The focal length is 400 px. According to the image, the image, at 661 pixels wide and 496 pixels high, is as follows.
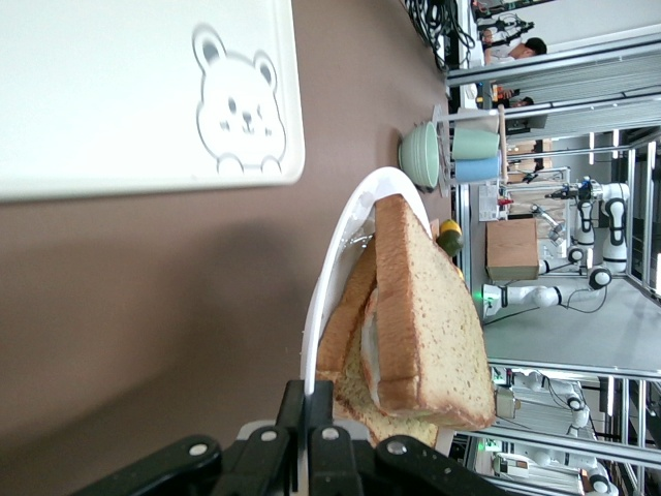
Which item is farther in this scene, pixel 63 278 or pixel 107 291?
pixel 107 291

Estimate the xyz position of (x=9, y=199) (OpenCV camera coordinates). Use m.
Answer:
(-0.137, -0.022, 0.168)

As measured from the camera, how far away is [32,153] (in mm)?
174

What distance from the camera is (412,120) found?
835 millimetres

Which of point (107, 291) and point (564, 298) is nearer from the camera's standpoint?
point (107, 291)

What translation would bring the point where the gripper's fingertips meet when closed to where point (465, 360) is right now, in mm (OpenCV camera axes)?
(78, -7, 41)

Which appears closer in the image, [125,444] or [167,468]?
[167,468]

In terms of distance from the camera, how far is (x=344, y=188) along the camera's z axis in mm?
498

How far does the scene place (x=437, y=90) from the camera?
110.8cm

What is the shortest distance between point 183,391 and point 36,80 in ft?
0.608

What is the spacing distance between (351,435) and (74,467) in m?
0.154

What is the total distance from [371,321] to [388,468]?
0.085 meters

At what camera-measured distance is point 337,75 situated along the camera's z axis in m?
0.483

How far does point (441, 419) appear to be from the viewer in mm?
178

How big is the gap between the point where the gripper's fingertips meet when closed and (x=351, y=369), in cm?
2.6

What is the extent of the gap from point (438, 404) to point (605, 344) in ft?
7.611

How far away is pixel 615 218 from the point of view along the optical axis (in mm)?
2066

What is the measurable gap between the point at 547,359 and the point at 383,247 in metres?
2.030

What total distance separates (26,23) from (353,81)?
41.5 cm

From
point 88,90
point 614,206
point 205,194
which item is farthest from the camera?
point 614,206

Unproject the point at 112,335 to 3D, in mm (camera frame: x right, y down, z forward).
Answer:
(-117, 44, 209)

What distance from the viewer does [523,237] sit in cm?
262.3

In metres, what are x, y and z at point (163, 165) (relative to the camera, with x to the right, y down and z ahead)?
(-0.102, -0.052, 0.239)

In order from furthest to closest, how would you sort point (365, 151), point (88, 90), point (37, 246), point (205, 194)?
point (365, 151), point (205, 194), point (88, 90), point (37, 246)

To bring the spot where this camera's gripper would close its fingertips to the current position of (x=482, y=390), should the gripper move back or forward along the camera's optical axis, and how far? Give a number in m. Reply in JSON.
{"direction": "forward", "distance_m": 0.052}

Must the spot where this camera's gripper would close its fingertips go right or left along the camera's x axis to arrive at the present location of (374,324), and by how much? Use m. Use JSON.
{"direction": "right", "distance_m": 0.029}

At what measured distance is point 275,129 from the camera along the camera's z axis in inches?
13.76
